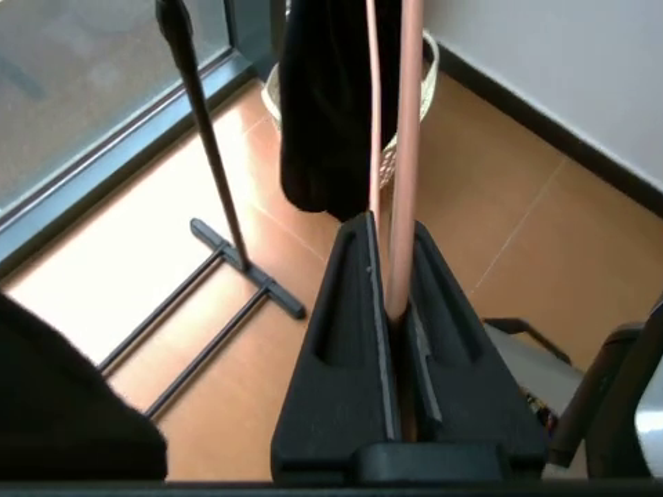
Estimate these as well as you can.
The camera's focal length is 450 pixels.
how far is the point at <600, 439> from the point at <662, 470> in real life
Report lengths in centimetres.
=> 3.8
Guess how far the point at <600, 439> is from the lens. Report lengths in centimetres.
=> 30.9
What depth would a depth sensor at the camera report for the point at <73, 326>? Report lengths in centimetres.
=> 114.6
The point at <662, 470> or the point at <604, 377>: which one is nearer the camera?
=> point at <662, 470>
